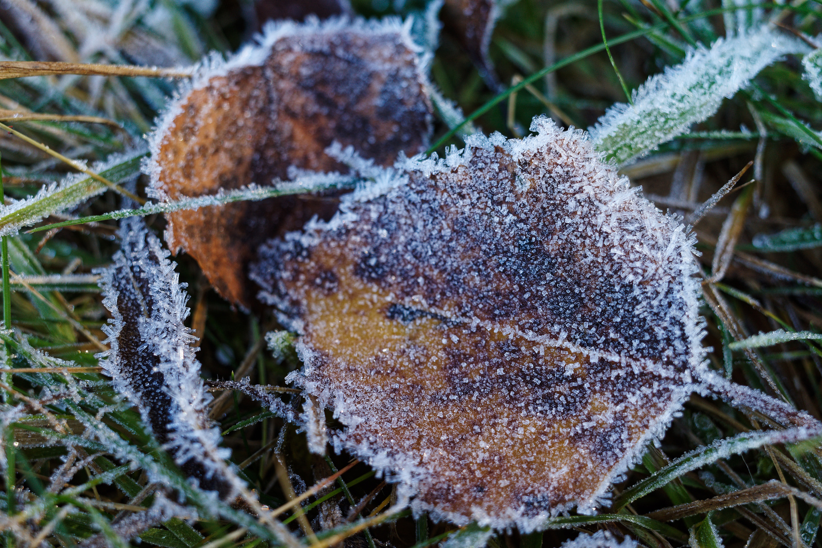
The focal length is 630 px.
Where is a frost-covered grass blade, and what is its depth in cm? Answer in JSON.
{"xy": [687, 93], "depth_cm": 6.1}
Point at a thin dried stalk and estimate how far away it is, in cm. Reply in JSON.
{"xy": [730, 235], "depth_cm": 7.3}
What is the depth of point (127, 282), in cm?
6.1
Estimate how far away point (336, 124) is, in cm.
6.7
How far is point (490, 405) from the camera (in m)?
0.056
